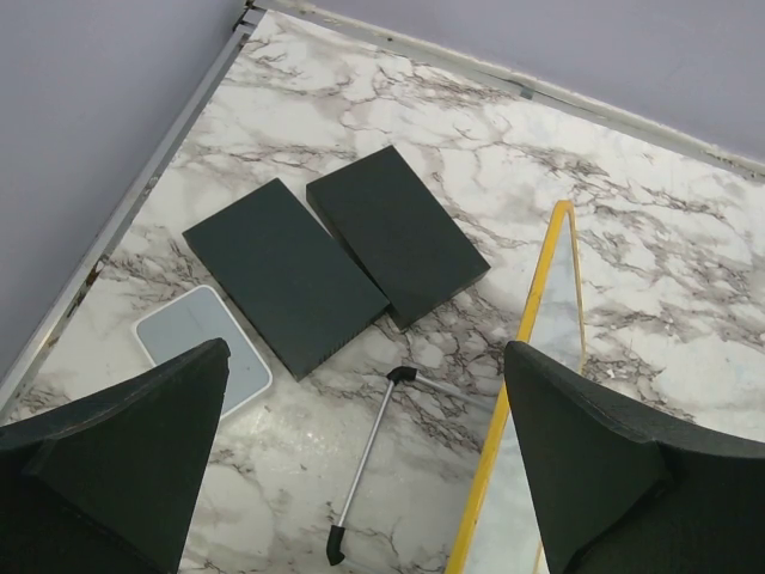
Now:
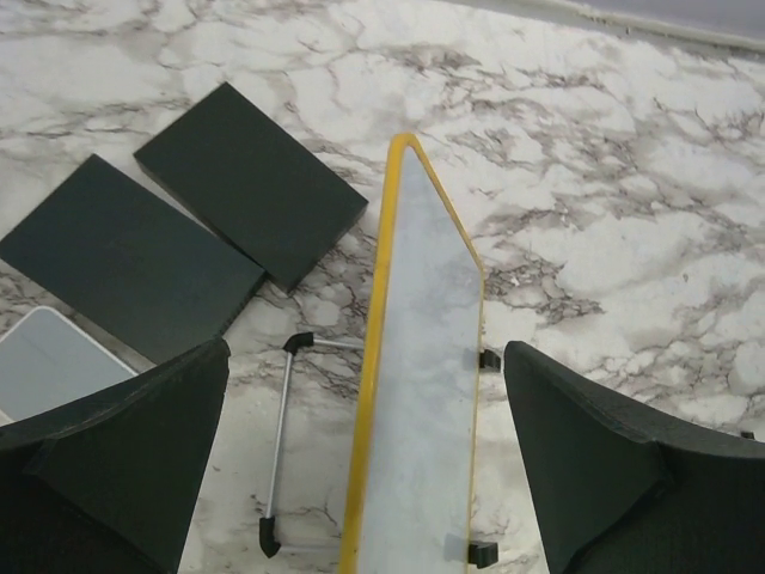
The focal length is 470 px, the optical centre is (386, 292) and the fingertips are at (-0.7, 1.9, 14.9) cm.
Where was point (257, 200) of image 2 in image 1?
[396, 243]
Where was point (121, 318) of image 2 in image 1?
[261, 310]
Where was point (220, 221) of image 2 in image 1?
[362, 253]
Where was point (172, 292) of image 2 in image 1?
[309, 300]
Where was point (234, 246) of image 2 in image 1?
[369, 276]
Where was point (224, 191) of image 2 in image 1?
[371, 230]
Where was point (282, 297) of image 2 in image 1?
[396, 331]
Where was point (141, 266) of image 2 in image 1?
[290, 273]
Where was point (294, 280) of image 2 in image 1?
[411, 318]
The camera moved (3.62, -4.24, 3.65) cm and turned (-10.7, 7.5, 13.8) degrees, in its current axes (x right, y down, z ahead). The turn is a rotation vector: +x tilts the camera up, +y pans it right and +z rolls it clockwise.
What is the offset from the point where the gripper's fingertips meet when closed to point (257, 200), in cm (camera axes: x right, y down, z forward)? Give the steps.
In image 1: (396, 243)
Lens distortion: small
Without the rotation = (396, 243) rotated by (10.7, -7.5, -13.8) degrees = (310, 158)
Disparity in x = 310 - 257 = 53 px
Pixels from centre = 310 - 386 = -76 px
Depth = (focal length * move right - pixels from centre * move ahead) / disparity = (470 * 3.62 - (-76) * 3.65) / 53 = (1701.4 - (-277.4)) / 53 = 1978.8 / 53 = 37.3 cm
Right of the camera = (x - centre x) * depth / focal length = (257 - 386) * 37.3 / 470 = -10.2 cm
Down from the camera = (y - centre y) * depth / focal length = (200 - 292) * 37.3 / 470 = -7.3 cm
From the fingertips = (right, down, depth) - fingertips = (-10.2, -7.3, 37.3) - (-0.7, 1.9, 14.9) = (-9.5, -9.2, 22.4) cm
Is that point where the fingertips would close? no
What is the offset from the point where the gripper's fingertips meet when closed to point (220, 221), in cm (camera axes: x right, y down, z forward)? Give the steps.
In image 1: (362, 253)
Lens distortion: small
Without the rotation = (362, 253) rotated by (10.7, -7.5, -13.8) degrees = (278, 176)
Disparity in x = 278 - 220 = 58 px
Pixels from centre = 278 - 386 = -108 px
Depth = (focal length * move right - pixels from centre * move ahead) / disparity = (470 * 3.62 - (-108) * 3.65) / 58 = (1701.4 - (-394.2)) / 58 = 2095.6 / 58 = 36.1 cm
Right of the camera = (x - centre x) * depth / focal length = (220 - 386) * 36.1 / 470 = -12.8 cm
Down from the camera = (y - centre y) * depth / focal length = (221 - 292) * 36.1 / 470 = -5.5 cm
From the fingertips = (right, down, depth) - fingertips = (-12.8, -5.5, 36.1) - (-0.7, 1.9, 14.9) = (-12.1, -7.4, 21.2) cm
Is that point where the fingertips would close? no
